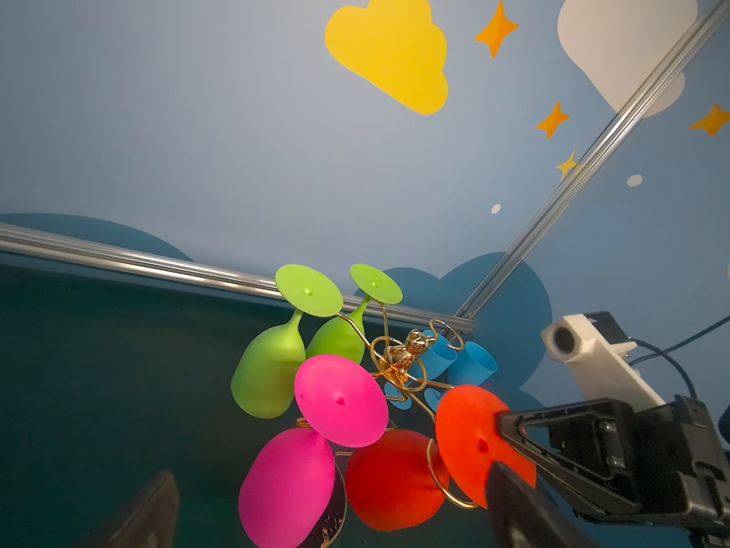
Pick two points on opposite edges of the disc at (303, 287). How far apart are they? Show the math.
Physical size ≈ 7.4 cm
Edge pixels: (275, 274), (342, 307)
Size in the image = sqrt((342 - 275)^2 + (307 - 274)^2) = 75 px
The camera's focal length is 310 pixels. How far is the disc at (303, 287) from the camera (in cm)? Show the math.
Depth = focal length * physical size / size in the image = 310 * 7.4 / 75 = 30.6 cm
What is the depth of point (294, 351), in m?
0.347
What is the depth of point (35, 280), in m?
0.529
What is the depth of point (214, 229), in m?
0.608
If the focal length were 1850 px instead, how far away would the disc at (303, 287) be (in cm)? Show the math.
Depth = focal length * physical size / size in the image = 1850 * 7.4 / 75 = 182.5 cm
